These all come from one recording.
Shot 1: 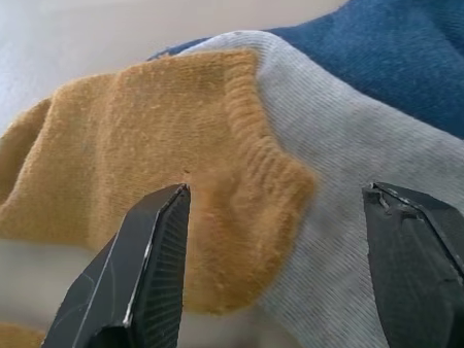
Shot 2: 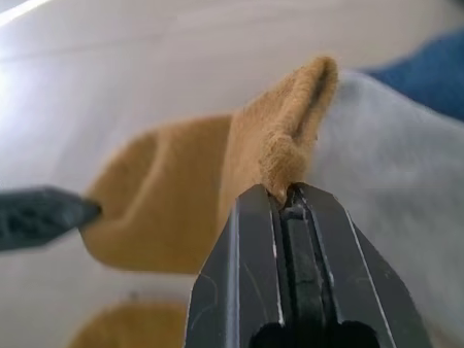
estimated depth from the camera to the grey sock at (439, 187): 16.9 cm
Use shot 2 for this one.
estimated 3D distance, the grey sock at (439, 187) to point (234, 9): 22.4 cm
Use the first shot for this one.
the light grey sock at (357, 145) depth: 12.5 cm
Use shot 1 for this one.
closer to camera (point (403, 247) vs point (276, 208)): point (403, 247)
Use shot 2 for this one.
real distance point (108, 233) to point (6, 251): 4.6 cm
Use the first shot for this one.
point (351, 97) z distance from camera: 13.2 cm
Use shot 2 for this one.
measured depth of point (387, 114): 19.4 cm
